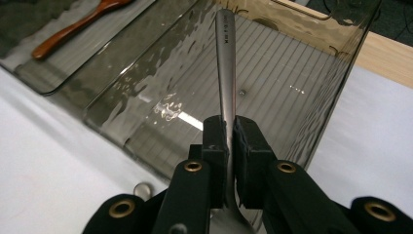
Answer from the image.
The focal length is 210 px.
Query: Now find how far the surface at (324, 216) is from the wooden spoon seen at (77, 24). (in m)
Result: 0.351 m
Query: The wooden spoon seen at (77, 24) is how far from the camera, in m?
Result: 0.291 m
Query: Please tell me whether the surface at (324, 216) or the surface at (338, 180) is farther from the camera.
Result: The surface at (338, 180)
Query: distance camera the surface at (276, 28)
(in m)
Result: 0.288 m
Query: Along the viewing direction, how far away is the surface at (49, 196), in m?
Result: 0.206 m
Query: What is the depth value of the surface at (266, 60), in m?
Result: 0.268 m
